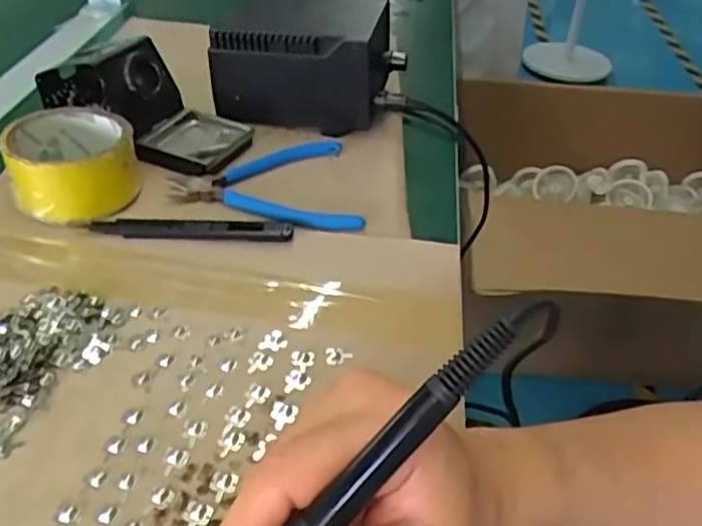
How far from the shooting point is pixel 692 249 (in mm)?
1084

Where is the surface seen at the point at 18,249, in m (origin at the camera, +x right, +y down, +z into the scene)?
(-0.219, -0.009, 0.436)

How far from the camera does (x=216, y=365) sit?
14.61 inches

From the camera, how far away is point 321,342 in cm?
39.1

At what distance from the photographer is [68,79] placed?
0.562 m

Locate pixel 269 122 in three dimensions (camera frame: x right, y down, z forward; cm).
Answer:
(-7.2, -12.5, 58.7)

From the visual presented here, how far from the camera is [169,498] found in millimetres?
309

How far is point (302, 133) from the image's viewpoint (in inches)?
22.84

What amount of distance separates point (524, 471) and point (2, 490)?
238 mm

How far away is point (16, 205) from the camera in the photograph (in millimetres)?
468

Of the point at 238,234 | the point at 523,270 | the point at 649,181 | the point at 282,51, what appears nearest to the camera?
the point at 238,234

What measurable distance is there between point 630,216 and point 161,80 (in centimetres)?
82.2

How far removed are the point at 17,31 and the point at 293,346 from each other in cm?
69.1

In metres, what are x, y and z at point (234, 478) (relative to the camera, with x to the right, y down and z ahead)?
(-0.057, 0.105, 0.321)

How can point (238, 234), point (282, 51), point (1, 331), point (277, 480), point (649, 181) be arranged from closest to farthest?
point (277, 480) < point (1, 331) < point (238, 234) < point (282, 51) < point (649, 181)

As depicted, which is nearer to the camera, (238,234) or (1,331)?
(1,331)

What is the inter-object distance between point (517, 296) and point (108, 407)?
2.300ft

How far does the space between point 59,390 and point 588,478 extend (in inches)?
10.58

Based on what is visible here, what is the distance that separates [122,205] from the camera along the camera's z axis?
18.89 inches

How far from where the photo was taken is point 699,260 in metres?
1.084

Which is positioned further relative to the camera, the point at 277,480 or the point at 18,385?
the point at 18,385

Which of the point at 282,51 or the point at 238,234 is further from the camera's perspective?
the point at 282,51

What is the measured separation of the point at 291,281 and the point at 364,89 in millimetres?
207
